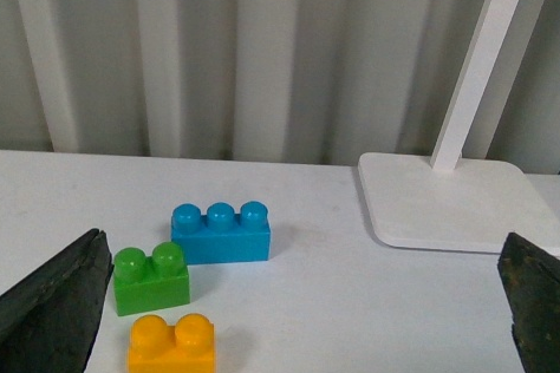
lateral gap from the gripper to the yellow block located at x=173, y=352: 2.7 inches to the left
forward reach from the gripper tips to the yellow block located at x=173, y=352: 5.8 inches
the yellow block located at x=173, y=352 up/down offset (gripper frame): 8.9 inches down
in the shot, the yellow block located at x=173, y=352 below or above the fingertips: below
